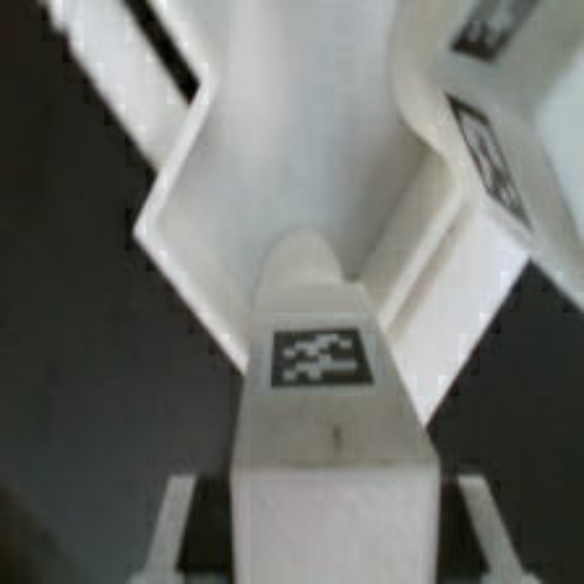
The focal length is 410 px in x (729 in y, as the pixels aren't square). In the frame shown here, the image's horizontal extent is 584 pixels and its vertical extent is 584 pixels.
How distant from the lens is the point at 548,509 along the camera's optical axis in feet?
0.625

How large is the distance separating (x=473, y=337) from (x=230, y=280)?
3.33 inches

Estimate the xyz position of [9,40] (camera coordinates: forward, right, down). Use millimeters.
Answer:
(132, -92, -45)

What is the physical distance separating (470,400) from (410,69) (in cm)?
9.4

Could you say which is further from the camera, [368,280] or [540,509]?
[540,509]

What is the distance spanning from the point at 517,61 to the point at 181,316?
0.396 feet

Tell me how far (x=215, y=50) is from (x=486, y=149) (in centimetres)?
8.7

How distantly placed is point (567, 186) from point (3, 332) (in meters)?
0.173

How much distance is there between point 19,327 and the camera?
0.151 m

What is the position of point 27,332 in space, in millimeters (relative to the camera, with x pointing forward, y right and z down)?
(152, -99, 9)

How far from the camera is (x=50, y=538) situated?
17.0 centimetres

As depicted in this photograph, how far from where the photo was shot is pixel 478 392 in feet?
0.572

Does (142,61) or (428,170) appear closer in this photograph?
(142,61)

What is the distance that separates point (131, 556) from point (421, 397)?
12.5cm

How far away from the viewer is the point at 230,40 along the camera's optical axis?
0.447ft

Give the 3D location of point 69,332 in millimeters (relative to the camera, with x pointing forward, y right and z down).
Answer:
(153, -84, 9)

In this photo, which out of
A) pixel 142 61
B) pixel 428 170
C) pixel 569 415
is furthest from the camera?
pixel 569 415

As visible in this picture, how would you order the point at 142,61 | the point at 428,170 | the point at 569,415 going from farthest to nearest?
the point at 569,415
the point at 428,170
the point at 142,61

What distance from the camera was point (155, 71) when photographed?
0.124 meters

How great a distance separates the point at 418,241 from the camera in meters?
0.132

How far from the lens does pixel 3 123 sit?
13.6 centimetres

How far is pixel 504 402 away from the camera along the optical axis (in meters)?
0.177

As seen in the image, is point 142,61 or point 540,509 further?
point 540,509
